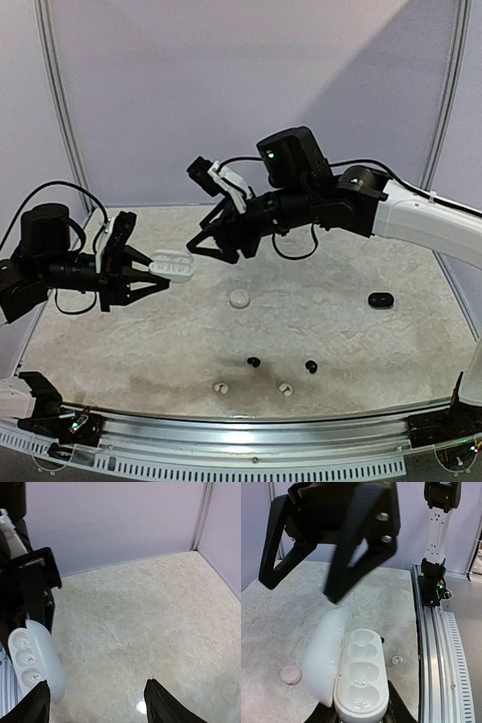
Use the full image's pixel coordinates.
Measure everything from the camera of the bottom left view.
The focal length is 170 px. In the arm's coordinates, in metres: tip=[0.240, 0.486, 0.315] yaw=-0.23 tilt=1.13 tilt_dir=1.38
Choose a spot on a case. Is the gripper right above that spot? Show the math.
Case: at (34, 662)
Where the gripper would land: (112, 712)
Gap right in the picture ≈ -0.046 m
Gap up in the picture ≈ 0.020 m
Picture right, in the arm's axes = (cos(yaw), sin(yaw)) = (cos(-0.23), sin(-0.23)) = (0.974, -0.228)
Picture up, in the arm's axes = (-sin(yaw), cos(yaw)) = (0.228, 0.974)
Move = gap right × picture right + gap up × picture up = -0.046 × (0.974, -0.228) + 0.020 × (0.228, 0.974) = (-0.040, 0.030) m
Goal = tip + move = (0.240, 0.486) + (-0.040, 0.030) = (0.200, 0.516) m
Distance to move = √((-0.040)² + 0.030²) = 0.050 m
Lined up (within 0.02 m)? 0.050 ≥ 0.02, so no
